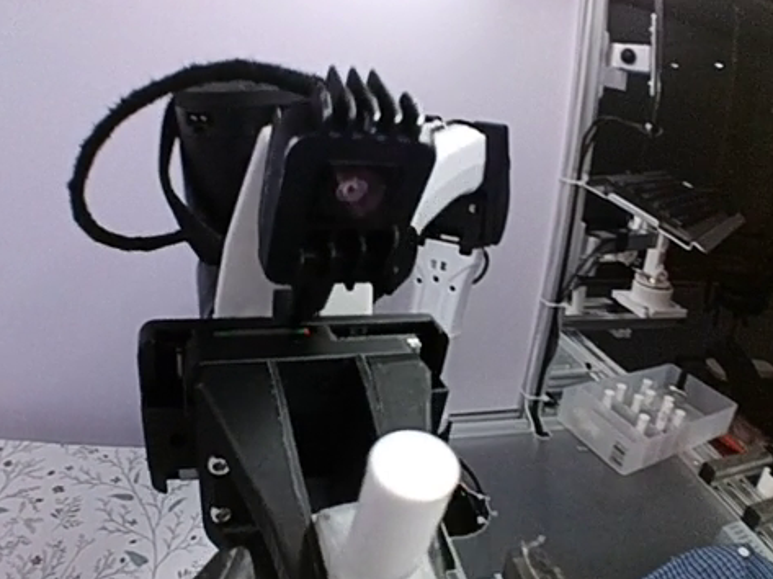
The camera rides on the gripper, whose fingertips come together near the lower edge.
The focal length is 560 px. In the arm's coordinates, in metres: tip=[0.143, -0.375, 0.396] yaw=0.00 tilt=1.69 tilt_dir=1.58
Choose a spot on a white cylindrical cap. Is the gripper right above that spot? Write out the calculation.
White cylindrical cap: pixel (409, 484)
Where the gripper would land: (379, 575)
Gap right in the image ≈ 0.004 m
Gap up in the image ≈ 0.000 m
Image right, in the arm's axes = (cos(yaw), sin(yaw)) = (cos(0.00), sin(0.00)) = (1.000, 0.000)
Image up, in the arm's axes = (-sin(yaw), cos(yaw)) = (0.000, 1.000)
Move = gap right × image right + gap up × image up = 0.004 × (1.000, 0.000) + 0.000 × (0.000, 1.000) = (0.004, 0.000) m
Target = tip + move = (0.143, -0.375) + (0.004, 0.000) = (0.147, -0.375) m
Length of the move = √(0.004² + 0.000²) = 0.004 m
Lined up (within 0.02 m)? 0.004 < 0.02, so yes
